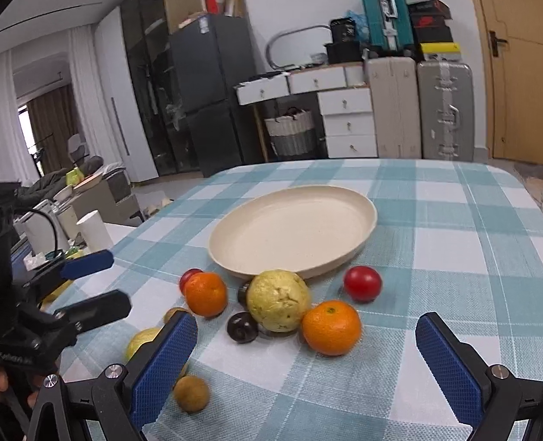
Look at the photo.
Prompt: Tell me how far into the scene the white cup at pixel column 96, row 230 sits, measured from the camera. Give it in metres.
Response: about 0.609 m

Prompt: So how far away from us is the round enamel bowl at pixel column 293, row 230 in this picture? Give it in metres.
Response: about 0.325 m

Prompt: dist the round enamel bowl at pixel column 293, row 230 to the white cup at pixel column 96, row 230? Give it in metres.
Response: about 0.583 m

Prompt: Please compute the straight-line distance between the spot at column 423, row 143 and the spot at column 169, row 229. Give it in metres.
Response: about 1.551 m

